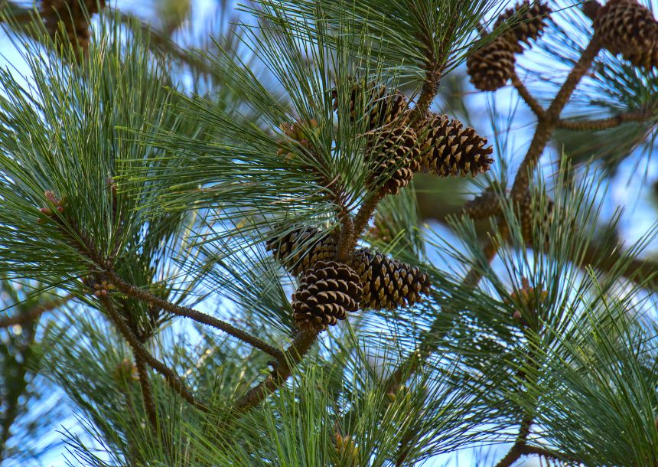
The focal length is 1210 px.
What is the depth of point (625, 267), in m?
1.25
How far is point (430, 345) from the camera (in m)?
1.36
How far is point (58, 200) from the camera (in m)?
1.11
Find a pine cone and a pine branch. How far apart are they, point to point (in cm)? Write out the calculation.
Pine cone: at (388, 281), depth ≈ 118.7 cm
Pine branch: at (193, 315), depth ≈ 117.0 cm
Difference in the image plane ≈ 19.2 cm
Depth difference = 118.7 − 117.0 = 1.7 cm
Total distance = √(difference in the image plane² + depth difference²) = √(19.2² + 1.7²) = 19.3 cm
